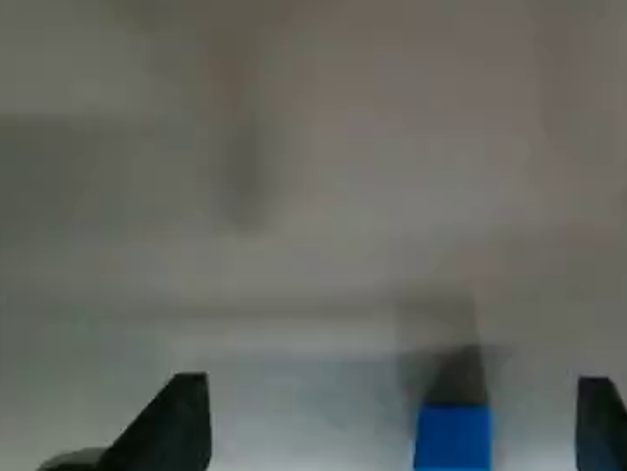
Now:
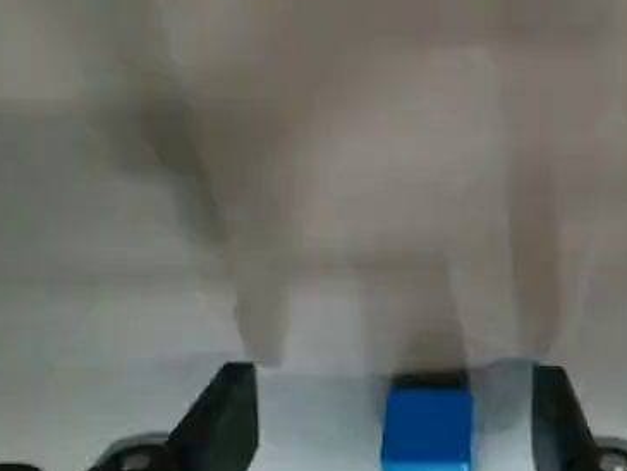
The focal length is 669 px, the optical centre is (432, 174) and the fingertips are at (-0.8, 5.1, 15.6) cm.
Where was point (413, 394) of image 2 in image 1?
[441, 410]
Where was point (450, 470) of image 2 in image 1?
out of view
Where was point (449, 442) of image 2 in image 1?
[474, 452]
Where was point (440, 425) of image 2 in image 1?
[466, 436]
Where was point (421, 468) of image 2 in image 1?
out of view
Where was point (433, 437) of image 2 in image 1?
[461, 448]
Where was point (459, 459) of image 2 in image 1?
[482, 467]
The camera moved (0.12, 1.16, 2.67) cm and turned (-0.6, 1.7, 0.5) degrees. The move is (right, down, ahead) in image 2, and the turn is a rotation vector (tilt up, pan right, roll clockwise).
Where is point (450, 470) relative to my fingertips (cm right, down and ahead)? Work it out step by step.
Same point in image 1: out of view, so can't triangulate
Depth ~ 13.6 cm
Right of the camera = (x - centre x) * depth / focal length = (450 - 432) * 13.6 / 669 = 0.4 cm
Down from the camera = (y - centre y) * depth / focal length = (470 - 174) * 13.6 / 669 = 6.0 cm
From the fingertips = (right, down, depth) - fingertips = (0.4, 6.0, 13.6) - (-0.8, 5.1, 15.6) = (1.2, 0.9, -2.0) cm
Between the fingers? yes
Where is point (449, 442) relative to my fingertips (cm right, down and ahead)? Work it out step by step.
Same point in image 1: (474, 452)
Lens distortion: small
With the camera's turn undone = (474, 452) rotated by (0.6, -1.7, -0.5) degrees = (456, 443)
Disparity in x = 456 - 449 = 7 px, too small to triangulate
Depth ~ 13.9 cm
Right of the camera = (x - centre x) * depth / focal length = (449 - 432) * 13.9 / 669 = 0.4 cm
Down from the camera = (y - centre y) * depth / focal length = (442 - 174) * 13.9 / 669 = 5.6 cm
From the fingertips = (right, down, depth) - fingertips = (0.4, 5.6, 13.9) - (-0.8, 5.1, 15.6) = (1.2, 0.5, -1.7) cm
Between the fingers? yes
